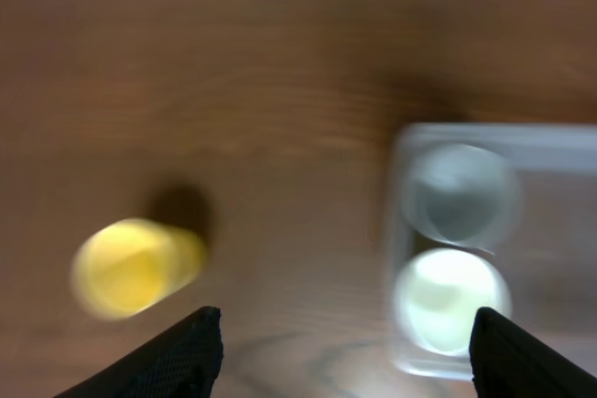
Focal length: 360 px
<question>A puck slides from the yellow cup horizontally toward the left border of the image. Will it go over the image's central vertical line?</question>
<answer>No.</answer>
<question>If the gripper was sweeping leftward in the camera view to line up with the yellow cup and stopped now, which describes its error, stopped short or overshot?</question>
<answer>Stopped short.</answer>
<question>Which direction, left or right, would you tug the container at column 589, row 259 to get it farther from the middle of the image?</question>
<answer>Right.</answer>
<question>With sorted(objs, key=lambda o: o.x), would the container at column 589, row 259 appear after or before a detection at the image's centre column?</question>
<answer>After.</answer>
